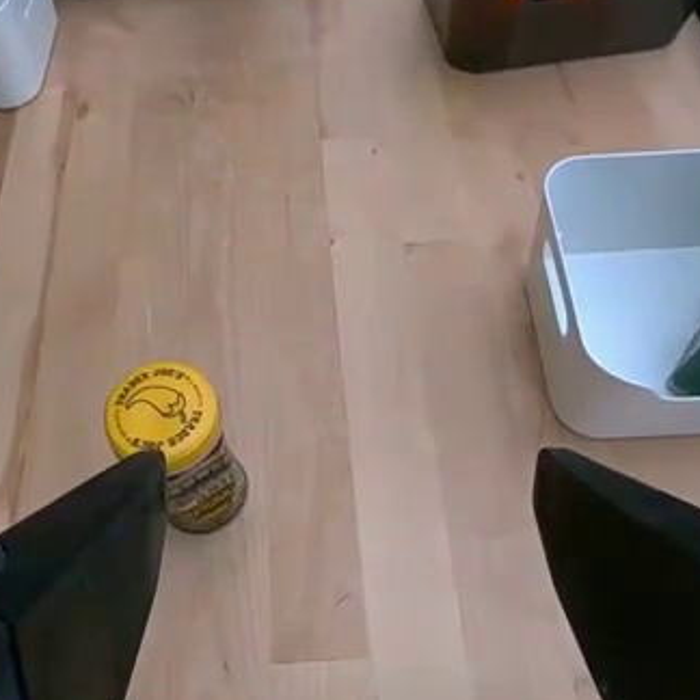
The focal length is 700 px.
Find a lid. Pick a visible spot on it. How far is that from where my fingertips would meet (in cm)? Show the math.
Where the fingertips would meet: pixel (347, 480), depth ≈ 10.9 cm
Lid: pixel (160, 402), depth ≈ 29.4 cm
Forward = object depth - fingertip depth = 29.4 - 10.9 = 18.5 cm
Right of the fingertips ≈ -6.0 cm
Down from the fingertips ≈ -0.1 cm
Straight-line distance = sqrt(forward^2 + right^2 + down^2) = sqrt(18.5^2 + (-6.0)^2 + (-0.1)^2) = 19.4 cm
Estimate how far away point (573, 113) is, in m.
0.502
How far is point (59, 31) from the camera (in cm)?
59.4
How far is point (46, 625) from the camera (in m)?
0.063
